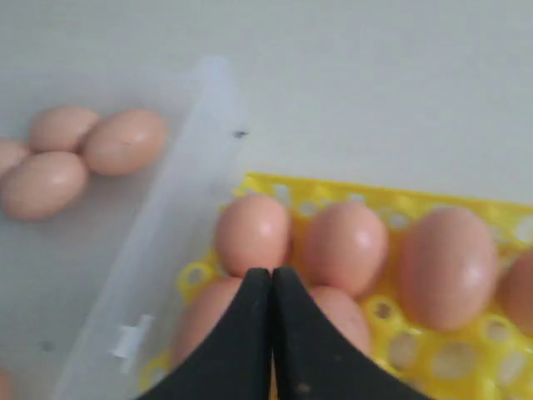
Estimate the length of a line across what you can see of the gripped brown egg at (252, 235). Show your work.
Actual size ≈ 3.9 cm
Opposite edges: (214, 235), (290, 235)
Size in the image = 290 − 214 = 76 px
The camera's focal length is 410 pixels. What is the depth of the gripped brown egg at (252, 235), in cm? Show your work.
Depth = focal length × actual size ÷ size in the image = 410 × 3.9 ÷ 76 = 21.0 cm
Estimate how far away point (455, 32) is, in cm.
34.2
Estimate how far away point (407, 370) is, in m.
0.180
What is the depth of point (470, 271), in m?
0.174
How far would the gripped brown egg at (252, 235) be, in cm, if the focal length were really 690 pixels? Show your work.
Depth = focal length × actual size ÷ size in the image = 690 × 3.9 ÷ 76 = 35.4 cm
